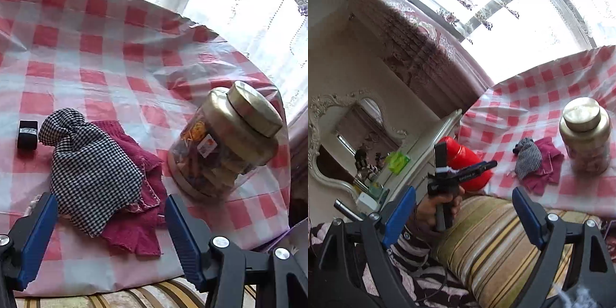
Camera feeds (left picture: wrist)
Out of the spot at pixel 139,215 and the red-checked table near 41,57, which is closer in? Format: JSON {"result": "spot at pixel 139,215"}
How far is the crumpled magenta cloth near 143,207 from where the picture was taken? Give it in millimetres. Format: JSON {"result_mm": 281}
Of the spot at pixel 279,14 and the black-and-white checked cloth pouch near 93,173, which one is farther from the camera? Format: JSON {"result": "spot at pixel 279,14"}
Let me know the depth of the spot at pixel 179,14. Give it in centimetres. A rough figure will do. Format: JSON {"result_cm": 63}
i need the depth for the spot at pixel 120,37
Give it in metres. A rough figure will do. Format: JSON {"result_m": 0.51}
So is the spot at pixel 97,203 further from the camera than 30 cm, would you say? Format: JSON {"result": false}
